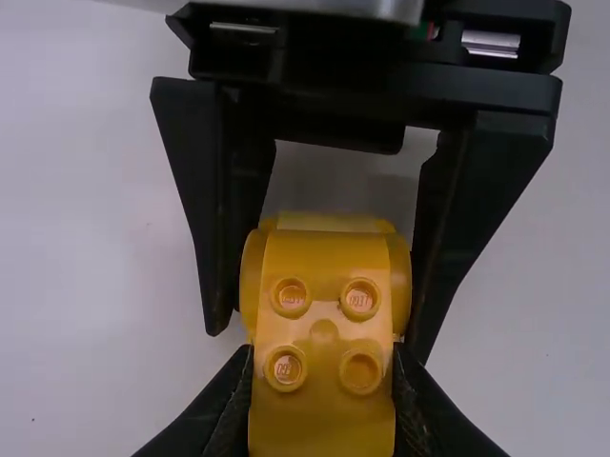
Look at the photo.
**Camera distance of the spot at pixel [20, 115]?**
~18.2 centimeters

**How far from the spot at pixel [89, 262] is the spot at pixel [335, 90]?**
~12.5 centimeters

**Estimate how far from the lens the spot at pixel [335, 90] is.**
~9.0 centimeters

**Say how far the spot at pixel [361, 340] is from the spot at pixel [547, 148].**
~6.2 centimeters

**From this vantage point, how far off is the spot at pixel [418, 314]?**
~10.4 centimeters

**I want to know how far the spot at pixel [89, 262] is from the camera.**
~15.2 centimeters

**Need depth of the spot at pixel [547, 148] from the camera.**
~8.5 centimeters

